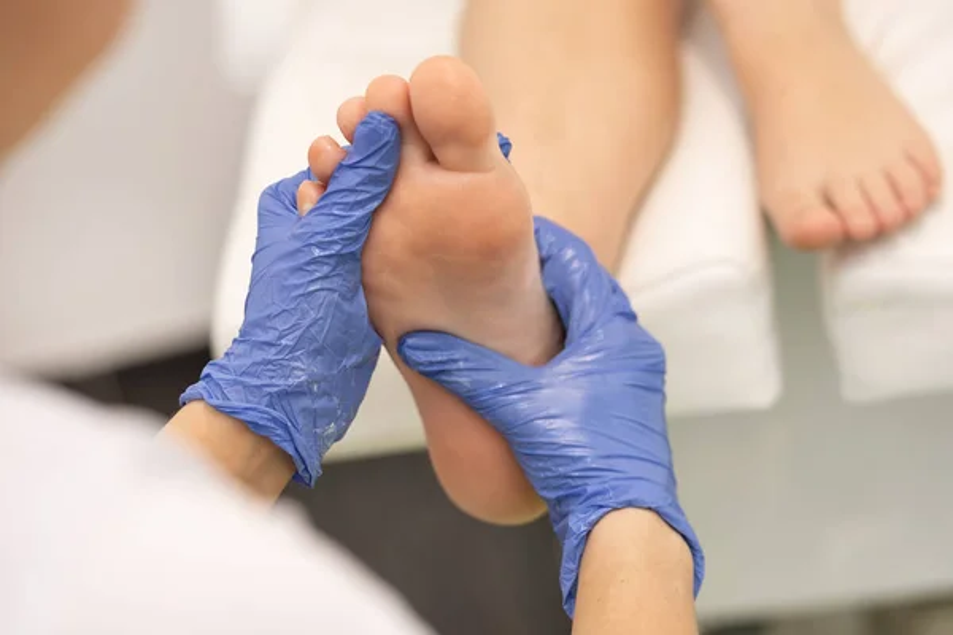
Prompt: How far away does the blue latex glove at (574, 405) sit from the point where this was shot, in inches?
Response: Around 27.3 inches.

